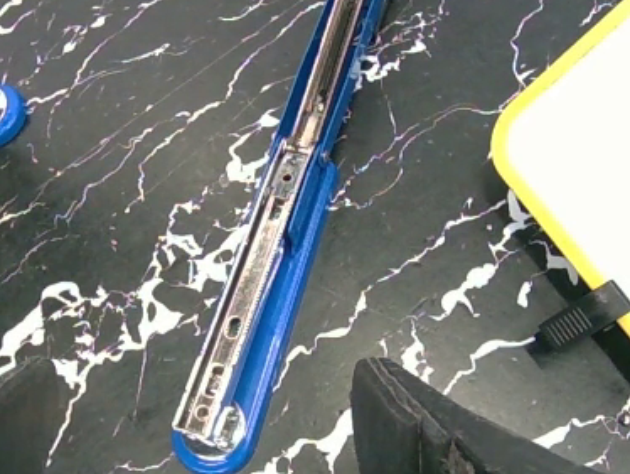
Query: If you measured from the camera, how much farther would the point at <123, 32> be than the point at <5, 437>?
Result: 10.4 inches.
Query: From the viewpoint of this shot, is the point at <400, 68> under 26 inches away? (Y/N)
Result: Y.
Query: Is the point at <59, 302> less than 5 inches out from the lens? (Y/N)
Result: N.
Query: How far away does the point at <423, 135> sit from the point where this was shot?
Result: 12.8 inches.
Query: Is the point at <159, 171> in excess of 10 inches from the lens? (Y/N)
Result: Y.
